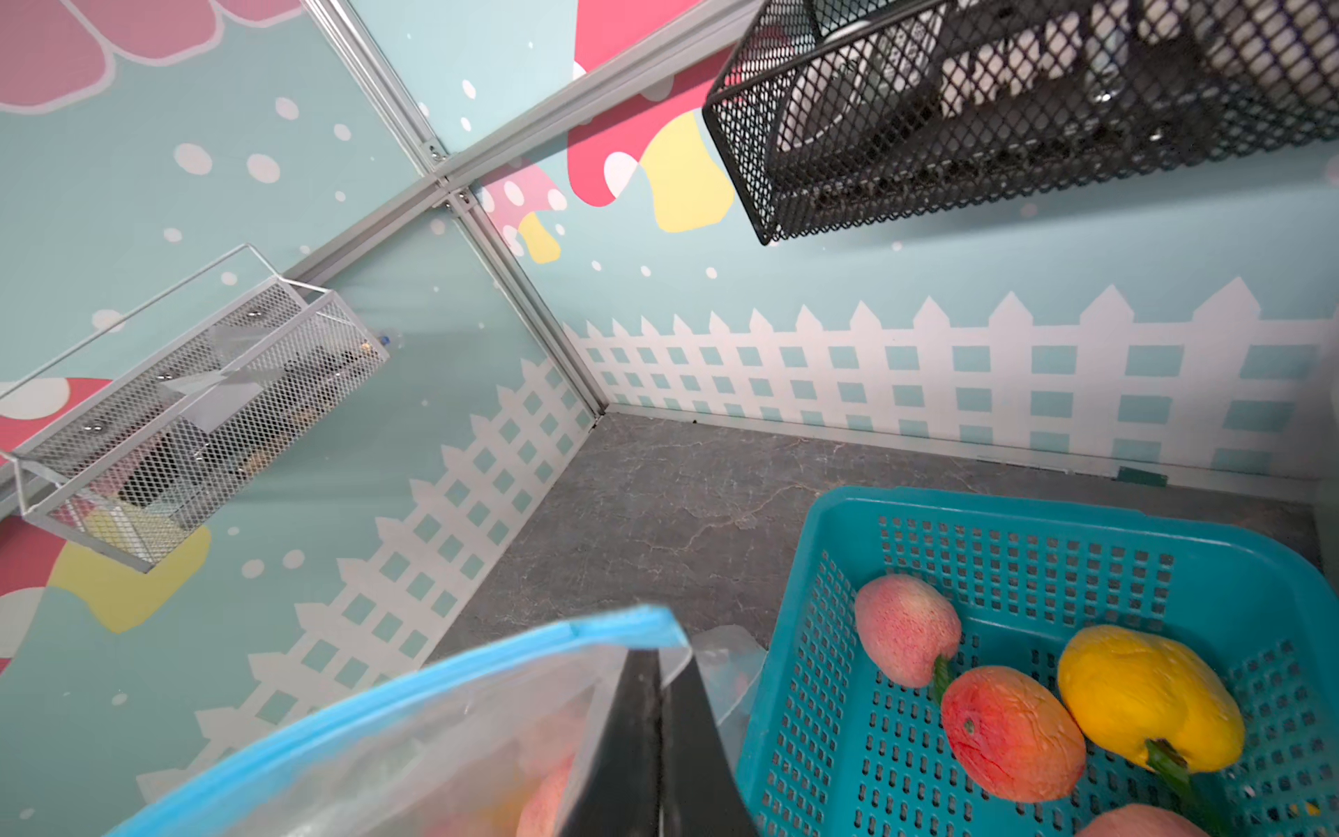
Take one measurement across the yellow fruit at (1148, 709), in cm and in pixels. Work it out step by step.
Real span ≈ 7.1 cm
Edge pixels: (1117, 754), (1190, 649)
Span in the image = √((1190 − 1117)² + (754 − 649)²) = 128 px
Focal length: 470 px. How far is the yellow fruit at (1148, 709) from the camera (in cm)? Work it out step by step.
Distance from the camera = focal length × real span ÷ span in the image = 470 × 7.1 ÷ 128 = 26.1 cm
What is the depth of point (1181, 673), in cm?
26.7
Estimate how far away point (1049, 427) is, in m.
0.461
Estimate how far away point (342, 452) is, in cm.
59.8
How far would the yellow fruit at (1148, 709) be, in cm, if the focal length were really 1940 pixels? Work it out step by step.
Distance from the camera = focal length × real span ÷ span in the image = 1940 × 7.1 ÷ 128 = 107.6 cm
